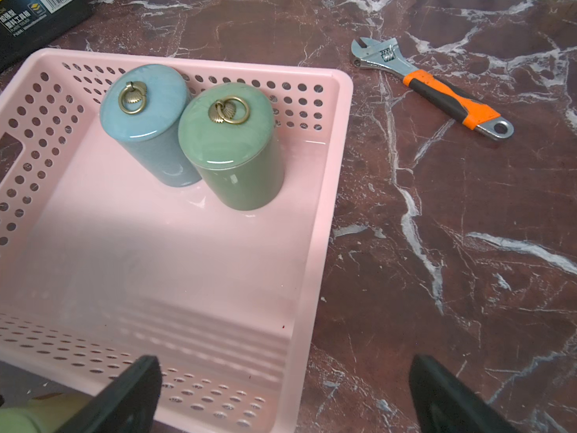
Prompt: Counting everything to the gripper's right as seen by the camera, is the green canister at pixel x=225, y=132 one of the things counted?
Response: No.

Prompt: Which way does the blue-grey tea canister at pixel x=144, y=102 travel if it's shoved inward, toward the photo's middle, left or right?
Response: Right.

